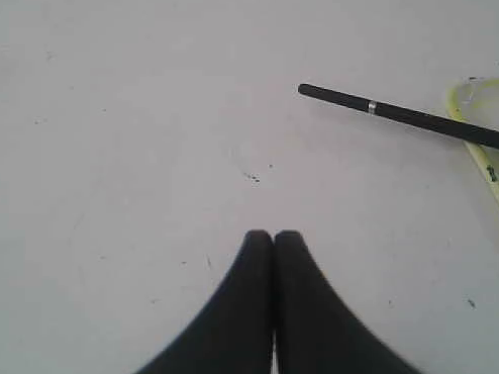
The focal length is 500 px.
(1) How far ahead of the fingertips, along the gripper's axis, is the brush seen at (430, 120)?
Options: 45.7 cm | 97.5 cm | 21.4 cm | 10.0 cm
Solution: 21.4 cm
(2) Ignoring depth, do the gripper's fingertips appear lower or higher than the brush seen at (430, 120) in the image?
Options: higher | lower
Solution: lower
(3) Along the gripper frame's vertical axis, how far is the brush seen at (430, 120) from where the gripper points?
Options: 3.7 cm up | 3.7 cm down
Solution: 3.7 cm down
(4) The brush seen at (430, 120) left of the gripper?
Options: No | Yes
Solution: No
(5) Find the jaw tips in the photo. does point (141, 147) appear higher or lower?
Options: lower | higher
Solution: higher
